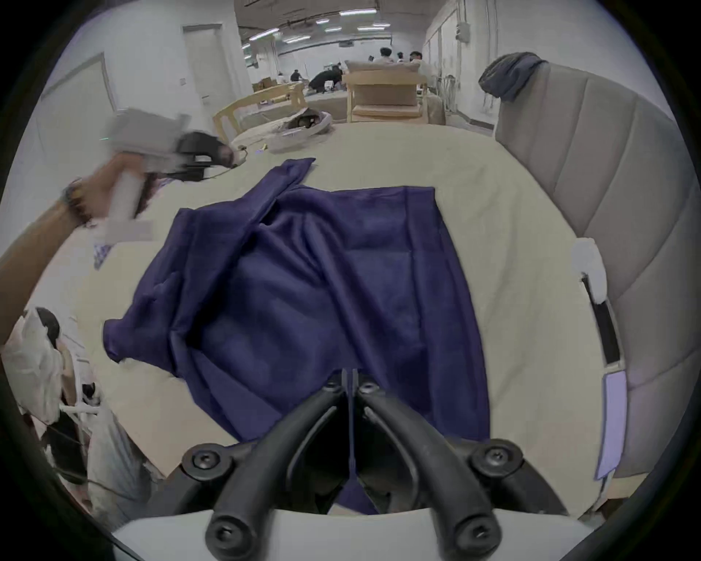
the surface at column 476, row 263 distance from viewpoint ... 0.236m
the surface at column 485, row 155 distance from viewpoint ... 0.426m
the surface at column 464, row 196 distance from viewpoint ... 0.318m
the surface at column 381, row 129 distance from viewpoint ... 0.589m
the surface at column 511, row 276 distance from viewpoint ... 0.217m
